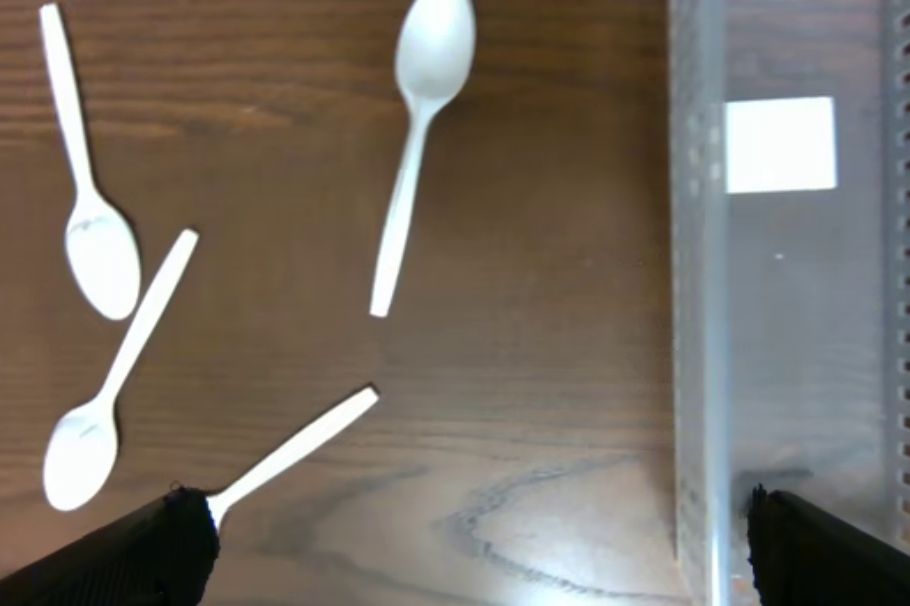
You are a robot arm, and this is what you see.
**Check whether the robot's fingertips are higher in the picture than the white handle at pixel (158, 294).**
no

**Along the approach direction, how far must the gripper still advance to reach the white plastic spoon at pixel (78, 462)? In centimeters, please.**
17.0

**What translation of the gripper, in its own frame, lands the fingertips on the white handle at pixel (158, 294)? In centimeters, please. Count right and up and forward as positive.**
-16.8, -4.9, 20.8

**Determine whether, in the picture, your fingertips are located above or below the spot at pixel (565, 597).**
above

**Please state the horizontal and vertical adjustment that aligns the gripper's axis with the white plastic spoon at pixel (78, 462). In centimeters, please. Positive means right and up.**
-21.3, -13.2

